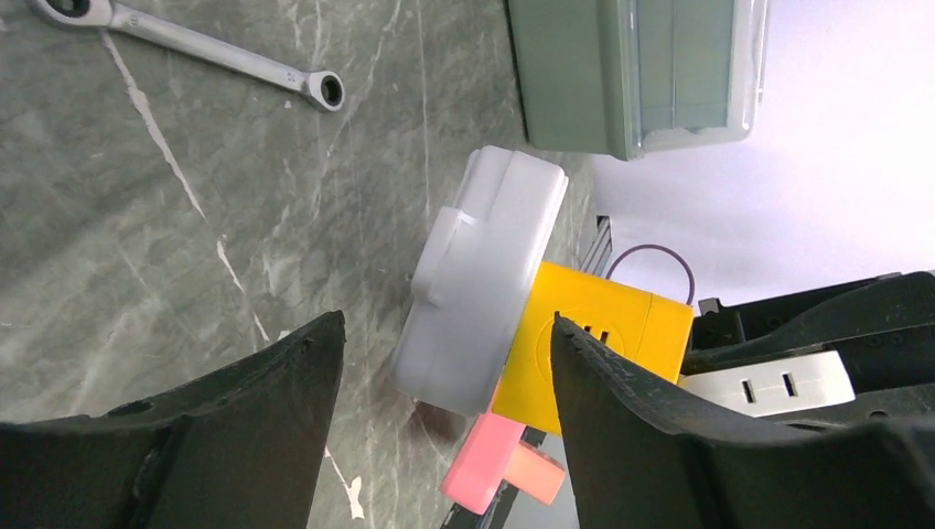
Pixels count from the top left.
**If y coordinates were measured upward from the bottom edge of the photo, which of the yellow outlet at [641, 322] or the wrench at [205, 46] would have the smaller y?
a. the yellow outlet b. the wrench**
a

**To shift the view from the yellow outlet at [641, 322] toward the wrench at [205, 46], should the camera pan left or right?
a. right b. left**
b

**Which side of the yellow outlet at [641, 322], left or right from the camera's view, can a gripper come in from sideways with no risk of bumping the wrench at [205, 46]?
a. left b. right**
b

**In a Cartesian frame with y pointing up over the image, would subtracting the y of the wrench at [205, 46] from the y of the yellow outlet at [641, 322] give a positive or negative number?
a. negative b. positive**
a

